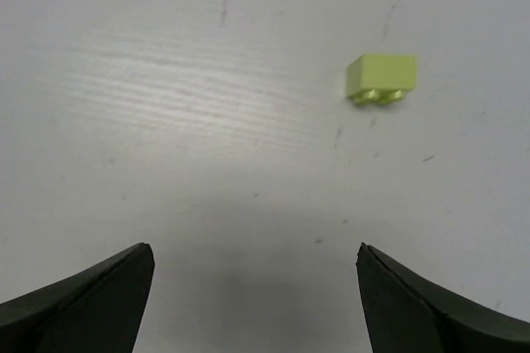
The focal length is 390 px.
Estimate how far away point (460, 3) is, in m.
0.246
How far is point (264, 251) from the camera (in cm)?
25.1
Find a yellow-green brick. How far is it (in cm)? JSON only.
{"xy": [379, 78], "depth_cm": 21.5}
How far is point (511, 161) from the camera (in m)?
0.263
